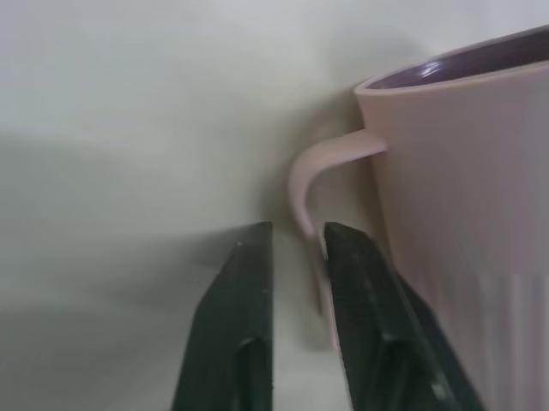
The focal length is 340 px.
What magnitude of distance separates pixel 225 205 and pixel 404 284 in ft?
0.17

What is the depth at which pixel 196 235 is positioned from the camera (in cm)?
9.6

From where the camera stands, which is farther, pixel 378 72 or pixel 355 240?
pixel 378 72

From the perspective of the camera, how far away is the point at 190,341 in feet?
0.21

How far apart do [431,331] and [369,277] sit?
0.01 m

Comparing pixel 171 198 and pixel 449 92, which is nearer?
pixel 449 92

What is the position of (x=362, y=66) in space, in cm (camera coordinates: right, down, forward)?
(2.9, -4.6, 11.0)

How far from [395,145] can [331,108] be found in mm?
32

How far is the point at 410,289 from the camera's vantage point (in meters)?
0.07

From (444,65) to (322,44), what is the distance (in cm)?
4.0

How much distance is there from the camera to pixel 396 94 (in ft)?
0.25

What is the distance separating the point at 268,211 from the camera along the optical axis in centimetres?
10.3

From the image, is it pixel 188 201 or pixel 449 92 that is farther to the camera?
pixel 188 201

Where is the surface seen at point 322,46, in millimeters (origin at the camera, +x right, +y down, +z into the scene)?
(15, -49, 102)

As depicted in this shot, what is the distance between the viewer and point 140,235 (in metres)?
0.09

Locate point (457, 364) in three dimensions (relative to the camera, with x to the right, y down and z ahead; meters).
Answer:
(0.035, 0.030, 0.063)

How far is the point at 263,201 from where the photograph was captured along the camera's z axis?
0.10 meters

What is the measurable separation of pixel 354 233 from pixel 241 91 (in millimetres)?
49

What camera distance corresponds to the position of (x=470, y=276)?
79 mm

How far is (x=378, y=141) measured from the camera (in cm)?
8.6

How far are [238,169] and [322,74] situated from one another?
4.0 cm
